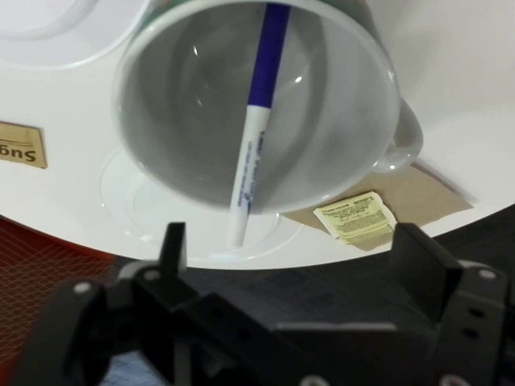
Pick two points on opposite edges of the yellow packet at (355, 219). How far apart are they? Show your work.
Real span ~ 5.6 cm
Endpoints: (327, 229), (389, 209)
Span in the image = sqrt((389 - 327)**2 + (229 - 209)**2) = 65 px
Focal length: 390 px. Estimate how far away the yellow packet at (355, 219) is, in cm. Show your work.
Depth = focal length * real span / span in the image = 390 * 5.6 / 65 = 33.6 cm
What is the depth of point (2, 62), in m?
0.258
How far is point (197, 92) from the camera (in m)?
0.236
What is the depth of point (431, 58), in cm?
23.0
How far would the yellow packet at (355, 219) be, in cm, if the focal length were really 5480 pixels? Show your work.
Depth = focal length * real span / span in the image = 5480 * 5.6 / 65 = 472.1 cm
